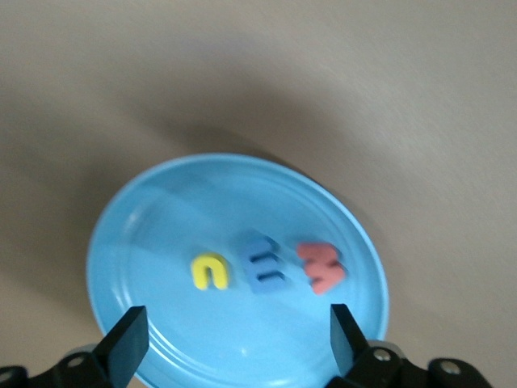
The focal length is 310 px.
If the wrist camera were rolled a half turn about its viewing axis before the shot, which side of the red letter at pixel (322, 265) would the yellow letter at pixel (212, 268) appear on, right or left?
right

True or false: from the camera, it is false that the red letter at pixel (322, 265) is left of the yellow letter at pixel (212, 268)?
true

